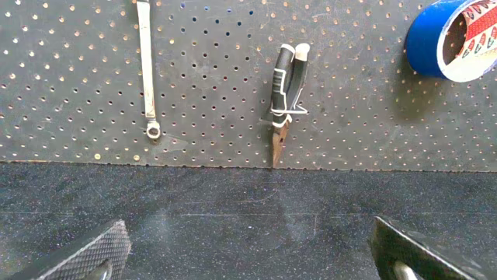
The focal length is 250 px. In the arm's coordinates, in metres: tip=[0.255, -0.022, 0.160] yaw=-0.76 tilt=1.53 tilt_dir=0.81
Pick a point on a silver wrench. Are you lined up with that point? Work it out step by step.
Silver wrench: at (151, 102)
Spot straight below the gripper: below the image
Gap right in the image ≈ -0.127 m
Gap up in the image ≈ 0.224 m
Image right, in the arm's axes = (cos(yaw), sin(yaw)) = (cos(-0.76), sin(-0.76)) = (0.725, -0.689)
Image up, in the arm's axes = (-sin(yaw), cos(yaw)) = (0.689, 0.725)
Move = gap right * image right + gap up * image up = -0.127 * (0.725, -0.689) + 0.224 * (0.689, 0.725) = (0.062, 0.250) m
New position = tip + move = (0.255, -0.022) + (0.062, 0.250) = (0.317, 0.228) m
Distance to move = sqrt(0.062^2 + 0.250^2) = 0.258 m
Lined up (within 0.02 m)? 0.258 >= 0.02, so no
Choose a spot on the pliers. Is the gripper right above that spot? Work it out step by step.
Pliers: at (290, 69)
Spot straight below the gripper: below the image
Gap right in the image ≈ 0.041 m
Gap up in the image ≈ 0.256 m
Image right, in the arm's axes = (cos(yaw), sin(yaw)) = (cos(-0.76), sin(-0.76)) = (0.725, -0.689)
Image up, in the arm's axes = (-sin(yaw), cos(yaw)) = (0.689, 0.725)
Move = gap right * image right + gap up * image up = 0.041 * (0.725, -0.689) + 0.256 * (0.689, 0.725) = (0.206, 0.157) m
New position = tip + move = (0.255, -0.022) + (0.206, 0.157) = (0.461, 0.135) m
Distance to move = sqrt(0.206^2 + 0.157^2) = 0.259 m
Lined up (within 0.02 m)? 0.259 >= 0.02, so no
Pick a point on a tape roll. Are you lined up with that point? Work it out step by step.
Tape roll: at (453, 55)
Spot straight below the gripper: below the image
Gap right in the image ≈ 0.249 m
Gap up in the image ≈ 0.289 m
Image right, in the arm's axes = (cos(yaw), sin(yaw)) = (cos(-0.76), sin(-0.76)) = (0.725, -0.689)
Image up, in the arm's axes = (-sin(yaw), cos(yaw)) = (0.689, 0.725)
Move = gap right * image right + gap up * image up = 0.249 * (0.725, -0.689) + 0.289 * (0.689, 0.725) = (0.380, 0.038) m
New position = tip + move = (0.255, -0.022) + (0.380, 0.038) = (0.635, 0.016) m
Distance to move = sqrt(0.380^2 + 0.038^2) = 0.382 m
Lined up (within 0.02 m)? 0.382 >= 0.02, so no
